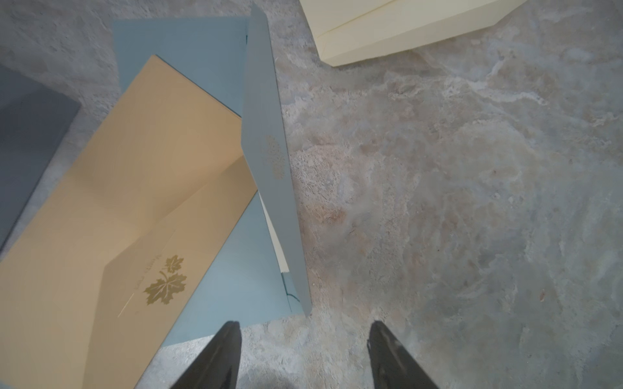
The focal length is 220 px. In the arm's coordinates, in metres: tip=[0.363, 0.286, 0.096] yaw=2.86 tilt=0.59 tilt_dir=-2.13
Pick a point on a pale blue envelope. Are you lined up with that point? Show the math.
Pale blue envelope: pixel (185, 43)
Going straight down, the gripper lands at: (284, 286)
Error right in the image ≈ -0.080 m
Error up in the image ≈ 0.173 m
Image right, in the arm's axes = (cos(yaw), sin(yaw)) = (cos(2.86), sin(2.86)) = (-0.961, 0.278)
Image up, in the arm's axes = (-sin(yaw), cos(yaw)) = (-0.278, -0.961)
Move = error right * image right + error up * image up = -0.080 * (-0.961, 0.278) + 0.173 * (-0.278, -0.961) = (0.029, -0.188) m
New position = tip + move = (0.363, 0.286) + (0.029, -0.188) = (0.392, 0.098) m
Length of the move = sqrt(0.029^2 + (-0.188)^2) = 0.190 m
Lined up (within 0.02 m)? 0.190 >= 0.02, so no
